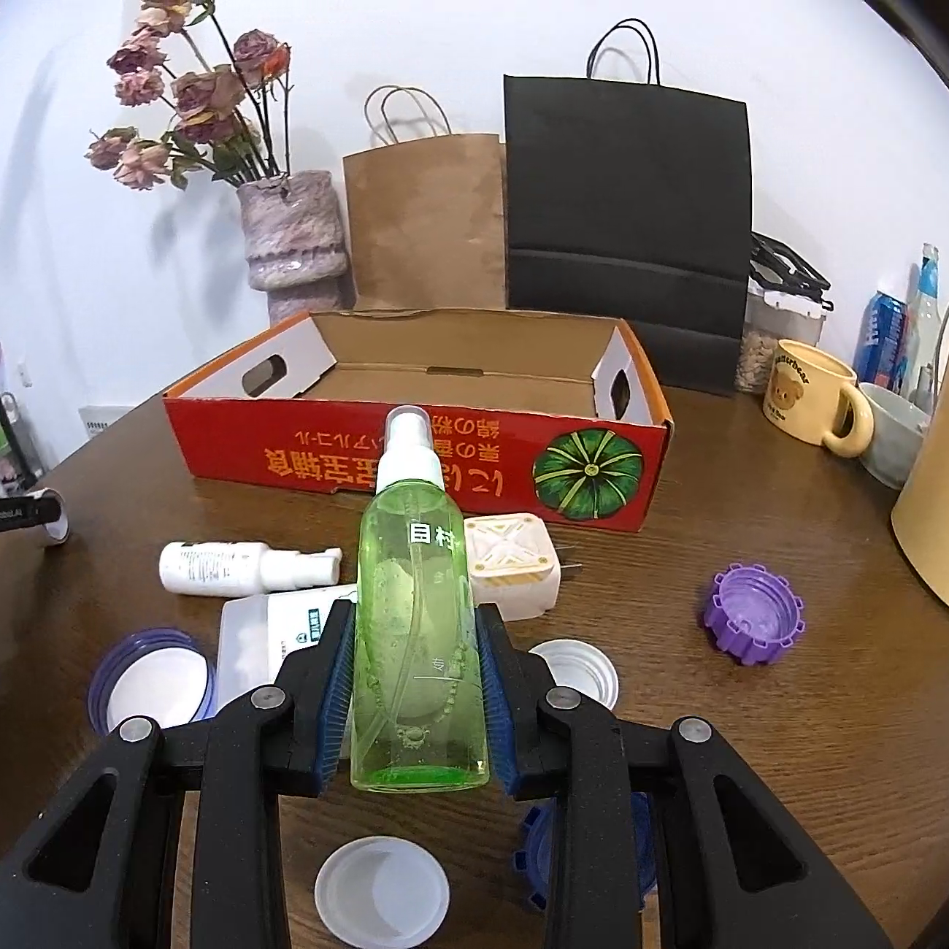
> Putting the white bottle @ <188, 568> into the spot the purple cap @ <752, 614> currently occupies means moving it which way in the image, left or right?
right
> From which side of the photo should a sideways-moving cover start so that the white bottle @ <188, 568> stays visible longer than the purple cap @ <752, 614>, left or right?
right
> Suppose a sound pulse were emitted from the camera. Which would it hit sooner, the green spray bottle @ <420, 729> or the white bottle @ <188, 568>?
the green spray bottle
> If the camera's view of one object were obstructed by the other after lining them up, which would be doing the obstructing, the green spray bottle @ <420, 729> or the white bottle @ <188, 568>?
the green spray bottle
